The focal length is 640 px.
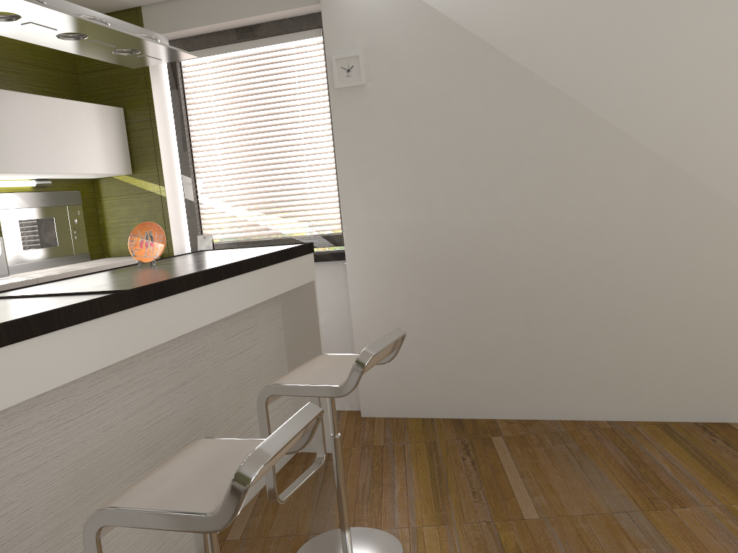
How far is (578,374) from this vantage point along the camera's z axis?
3.51 m

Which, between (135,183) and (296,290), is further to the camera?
(135,183)

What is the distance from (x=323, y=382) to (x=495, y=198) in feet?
5.86

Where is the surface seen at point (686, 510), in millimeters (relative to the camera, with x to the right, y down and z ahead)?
(1254, 924, 2525)

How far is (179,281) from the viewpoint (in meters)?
2.15

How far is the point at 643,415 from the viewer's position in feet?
11.3

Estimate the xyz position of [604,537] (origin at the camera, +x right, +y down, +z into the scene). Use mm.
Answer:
(880, 977, 2389)

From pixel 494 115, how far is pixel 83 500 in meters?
2.65

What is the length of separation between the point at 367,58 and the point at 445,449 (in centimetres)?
218

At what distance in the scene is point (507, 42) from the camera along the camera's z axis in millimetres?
3364

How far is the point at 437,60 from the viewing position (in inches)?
137

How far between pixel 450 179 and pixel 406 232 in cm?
39

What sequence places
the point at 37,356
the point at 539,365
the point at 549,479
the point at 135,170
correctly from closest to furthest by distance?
the point at 37,356 < the point at 549,479 < the point at 539,365 < the point at 135,170

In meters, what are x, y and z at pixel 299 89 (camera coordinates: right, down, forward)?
(-1.50, -4.04, 13.81)

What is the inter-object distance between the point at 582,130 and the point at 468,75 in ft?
2.21

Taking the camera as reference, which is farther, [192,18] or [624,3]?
[192,18]

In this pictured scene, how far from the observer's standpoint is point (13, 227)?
3709 millimetres

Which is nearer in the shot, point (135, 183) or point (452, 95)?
point (452, 95)

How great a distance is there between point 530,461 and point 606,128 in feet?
5.66

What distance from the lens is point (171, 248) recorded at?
4273mm

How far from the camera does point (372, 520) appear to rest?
2.68 m

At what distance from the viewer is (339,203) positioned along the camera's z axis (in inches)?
159

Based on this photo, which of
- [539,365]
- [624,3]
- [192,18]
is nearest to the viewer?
[624,3]
